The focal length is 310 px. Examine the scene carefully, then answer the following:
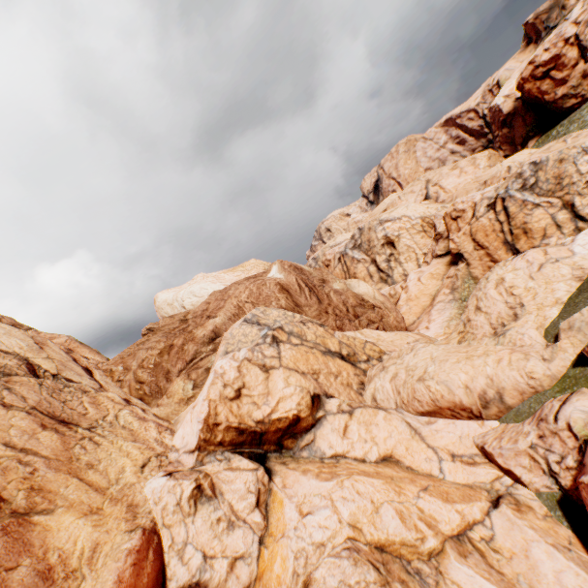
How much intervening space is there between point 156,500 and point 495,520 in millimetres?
9922

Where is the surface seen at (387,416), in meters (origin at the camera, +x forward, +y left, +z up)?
(11.30, -3.46, -4.50)

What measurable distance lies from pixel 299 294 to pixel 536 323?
45.4 feet

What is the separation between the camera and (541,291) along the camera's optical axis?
11.2m

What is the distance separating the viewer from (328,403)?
12.4m

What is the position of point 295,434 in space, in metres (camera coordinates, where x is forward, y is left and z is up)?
(11.87, -0.08, -5.44)

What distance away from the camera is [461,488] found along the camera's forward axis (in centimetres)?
867

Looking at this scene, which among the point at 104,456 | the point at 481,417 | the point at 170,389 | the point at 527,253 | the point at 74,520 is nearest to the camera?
the point at 74,520

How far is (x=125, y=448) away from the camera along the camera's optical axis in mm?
11606

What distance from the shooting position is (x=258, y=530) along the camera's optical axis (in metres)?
9.33

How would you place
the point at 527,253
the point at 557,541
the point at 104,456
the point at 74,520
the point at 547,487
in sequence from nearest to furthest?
1. the point at 557,541
2. the point at 547,487
3. the point at 74,520
4. the point at 104,456
5. the point at 527,253

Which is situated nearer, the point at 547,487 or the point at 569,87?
the point at 547,487

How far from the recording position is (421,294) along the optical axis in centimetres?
3209

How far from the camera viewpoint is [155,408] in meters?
15.8

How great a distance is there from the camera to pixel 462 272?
93.5ft

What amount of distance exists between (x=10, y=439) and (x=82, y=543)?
159 inches

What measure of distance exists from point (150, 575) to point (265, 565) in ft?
10.6

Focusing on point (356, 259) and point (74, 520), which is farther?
point (356, 259)

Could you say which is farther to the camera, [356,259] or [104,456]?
[356,259]

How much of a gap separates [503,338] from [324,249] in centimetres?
5488

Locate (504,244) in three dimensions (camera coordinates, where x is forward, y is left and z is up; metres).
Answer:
(25.33, -17.20, 4.00)

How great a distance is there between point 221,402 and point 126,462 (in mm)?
3899

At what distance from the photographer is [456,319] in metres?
26.9
